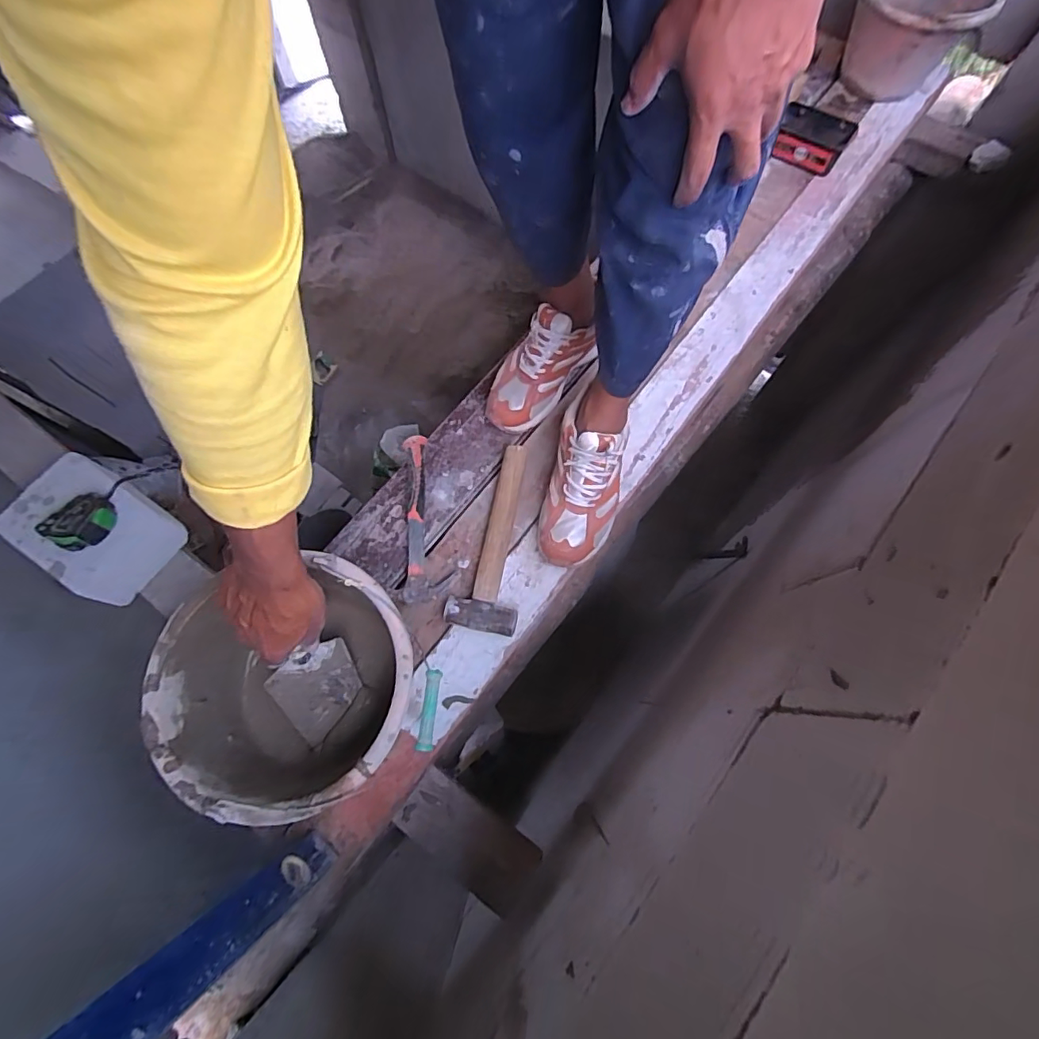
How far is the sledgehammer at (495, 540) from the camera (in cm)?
77.4
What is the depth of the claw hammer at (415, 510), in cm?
78.7
